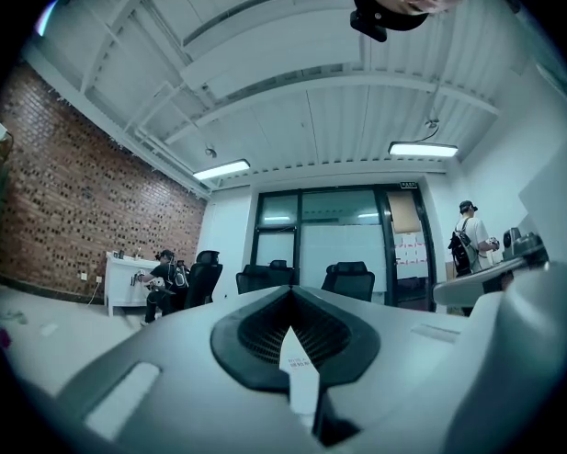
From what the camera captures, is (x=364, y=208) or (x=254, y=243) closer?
(x=364, y=208)

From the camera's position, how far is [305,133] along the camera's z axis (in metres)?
1.778

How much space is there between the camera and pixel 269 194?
306.1cm

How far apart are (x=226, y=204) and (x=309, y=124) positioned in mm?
2314

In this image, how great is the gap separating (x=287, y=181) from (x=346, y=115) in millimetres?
1558

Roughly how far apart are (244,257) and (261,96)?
2468 millimetres

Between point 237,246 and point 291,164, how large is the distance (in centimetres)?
188.3

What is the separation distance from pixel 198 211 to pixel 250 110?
8.082 ft

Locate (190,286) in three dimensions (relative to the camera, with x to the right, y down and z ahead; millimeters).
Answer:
(-914, 592, 1173)

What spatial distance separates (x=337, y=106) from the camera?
128.6 centimetres

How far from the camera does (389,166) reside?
1.993 meters

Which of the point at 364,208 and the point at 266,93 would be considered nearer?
the point at 266,93

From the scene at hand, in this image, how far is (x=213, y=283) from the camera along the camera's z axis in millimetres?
1445

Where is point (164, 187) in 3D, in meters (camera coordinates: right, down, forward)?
(-2.298, -0.735, 2.117)

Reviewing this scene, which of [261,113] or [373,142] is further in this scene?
[373,142]

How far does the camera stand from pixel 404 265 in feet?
6.164

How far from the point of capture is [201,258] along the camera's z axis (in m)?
1.296

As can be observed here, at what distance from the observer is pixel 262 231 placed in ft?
9.416

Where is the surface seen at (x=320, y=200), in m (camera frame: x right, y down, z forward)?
(0.745, -0.531, 2.701)

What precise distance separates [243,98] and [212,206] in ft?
8.148

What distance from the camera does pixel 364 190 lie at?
2468 mm

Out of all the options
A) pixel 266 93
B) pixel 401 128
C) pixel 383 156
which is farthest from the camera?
pixel 383 156

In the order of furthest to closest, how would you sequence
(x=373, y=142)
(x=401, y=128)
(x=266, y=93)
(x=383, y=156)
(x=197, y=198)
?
1. (x=197, y=198)
2. (x=383, y=156)
3. (x=373, y=142)
4. (x=401, y=128)
5. (x=266, y=93)
